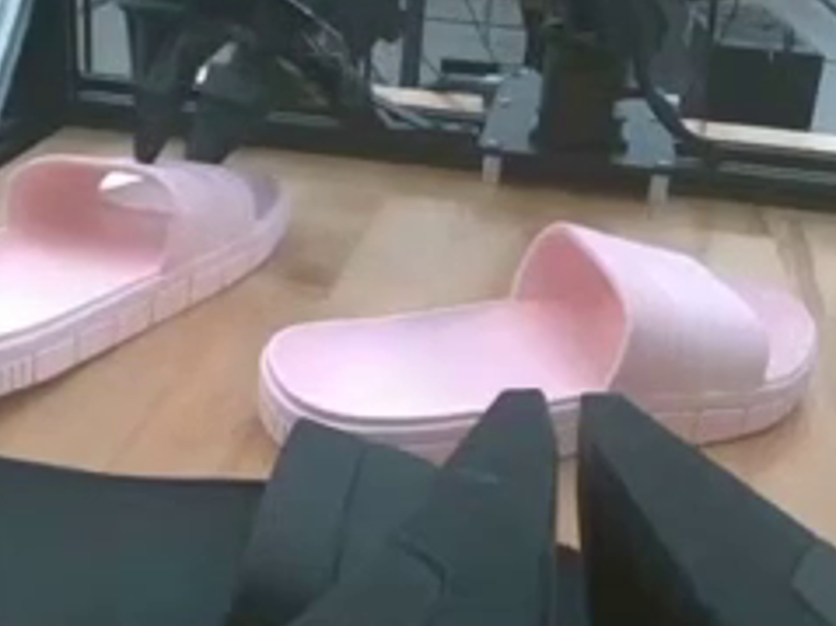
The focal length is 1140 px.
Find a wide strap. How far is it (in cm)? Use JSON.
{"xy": [701, 347], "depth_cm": 43.3}
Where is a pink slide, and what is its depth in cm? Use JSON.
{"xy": [620, 319], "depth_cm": 44.3}
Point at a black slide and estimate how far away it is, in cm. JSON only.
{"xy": [15, 564], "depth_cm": 31.2}
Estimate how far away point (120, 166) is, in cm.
51.8
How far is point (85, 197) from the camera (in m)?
0.523
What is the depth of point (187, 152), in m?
0.588
